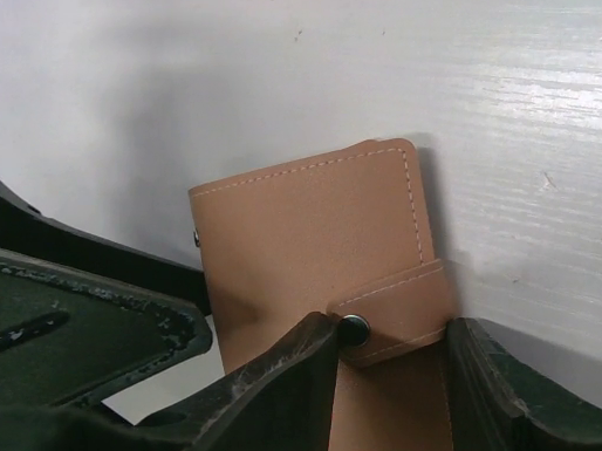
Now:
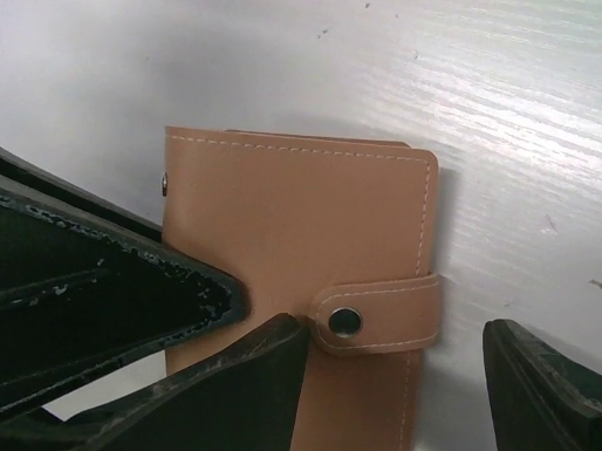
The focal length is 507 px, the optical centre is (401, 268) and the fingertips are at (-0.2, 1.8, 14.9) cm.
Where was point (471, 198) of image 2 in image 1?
[459, 169]
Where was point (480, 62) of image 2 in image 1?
[446, 19]
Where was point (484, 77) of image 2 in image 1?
[451, 34]
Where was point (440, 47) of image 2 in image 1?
[405, 15]
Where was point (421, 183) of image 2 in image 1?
[401, 172]
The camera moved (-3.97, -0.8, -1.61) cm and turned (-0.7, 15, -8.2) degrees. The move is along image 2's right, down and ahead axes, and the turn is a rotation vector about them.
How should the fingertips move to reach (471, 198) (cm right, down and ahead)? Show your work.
In image 1: (459, 169)
Lens distortion: small
With the camera's turn undone = (459, 169) rotated by (0.7, -15, 8.2) degrees = (340, 162)
Disparity in x = 340 - 471 = -131 px
Pixels from centre = 340 - 401 = -61 px
Depth = (focal length * move right - pixels from centre * move ahead) / disparity = (507 * (-3.97) - (-61) * (-1.61)) / (-131) = (-2012.79 - 98.21) / (-131) = -2111 / (-131) = 16.1 cm
Right of the camera = (x - centre x) * depth / focal length = (471 - 401) * 16.1 / 507 = 2.2 cm
Down from the camera = (y - centre y) * depth / focal length = (198 - 268) * 16.1 / 507 = -2.2 cm
Offset = (right, down, depth) - fingertips = (2.2, -2.2, 16.1) - (-0.2, 1.8, 14.9) = (2.4, -4.0, 1.2) cm
Between the fingers? no
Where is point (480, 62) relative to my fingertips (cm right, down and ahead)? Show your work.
In image 1: (446, 19)
Lens distortion: small
With the camera's turn undone = (446, 19) rotated by (0.7, -15, 8.2) degrees = (349, 10)
Disparity in x = 349 - 480 = -131 px
Pixels from centre = 349 - 401 = -52 px
Depth = (focal length * move right - pixels from centre * move ahead) / disparity = (507 * (-3.97) - (-52) * (-1.61)) / (-131) = (-2012.79 - 83.72) / (-131) = -2096.51 / (-131) = 16.0 cm
Right of the camera = (x - centre x) * depth / focal length = (480 - 401) * 16.0 / 507 = 2.5 cm
Down from the camera = (y - centre y) * depth / focal length = (62 - 268) * 16.0 / 507 = -6.5 cm
Offset = (right, down, depth) - fingertips = (2.5, -6.5, 16.0) - (-0.2, 1.8, 14.9) = (2.7, -8.3, 1.1) cm
Between the fingers? no
